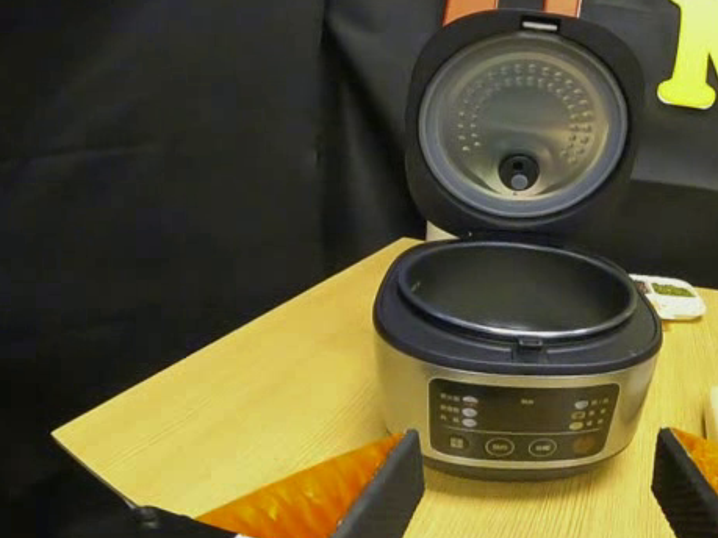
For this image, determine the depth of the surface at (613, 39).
326 mm from the camera.
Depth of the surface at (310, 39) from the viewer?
I'd say 955 mm.
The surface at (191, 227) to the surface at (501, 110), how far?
Estimated: 674 mm.
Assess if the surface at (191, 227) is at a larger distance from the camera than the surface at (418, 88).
Yes.
